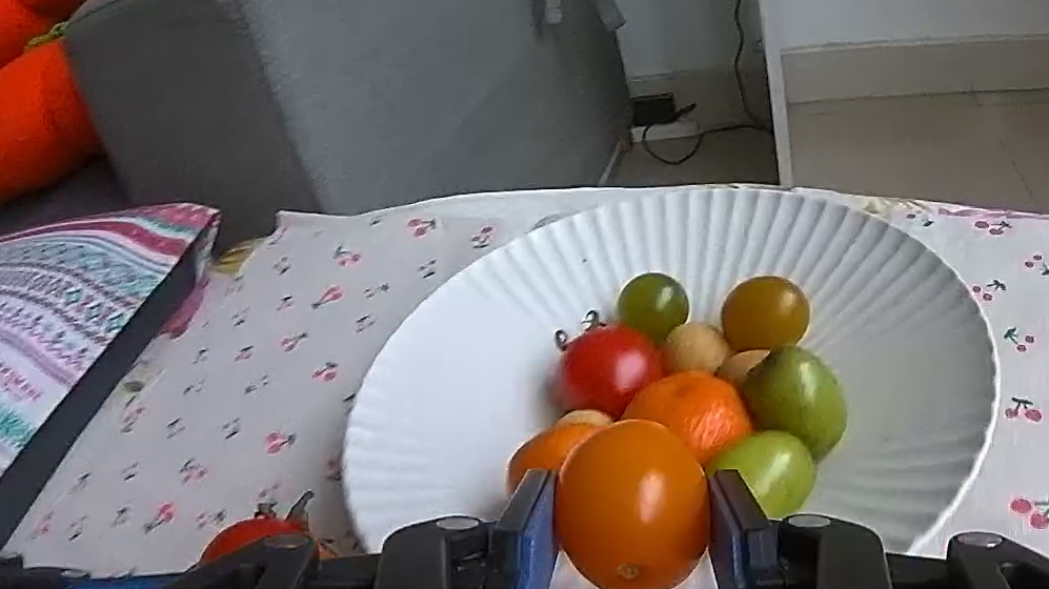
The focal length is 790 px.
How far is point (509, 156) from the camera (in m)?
0.751
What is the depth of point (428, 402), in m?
0.274
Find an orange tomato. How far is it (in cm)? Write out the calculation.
Location: (634, 492)
Opposite edges: (581, 444), (685, 576)
Size in pixels = sqrt((685 - 581)^2 + (576 - 444)^2) = 168 px
Real size ≈ 3.0 cm
Depth = focal length * real size / size in pixels = 790 * 3.0 / 168 = 14.1 cm
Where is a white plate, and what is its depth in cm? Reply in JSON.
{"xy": [454, 392], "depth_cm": 28.1}
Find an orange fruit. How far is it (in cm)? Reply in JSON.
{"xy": [704, 411], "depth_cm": 23.0}
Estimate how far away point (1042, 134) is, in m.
1.078
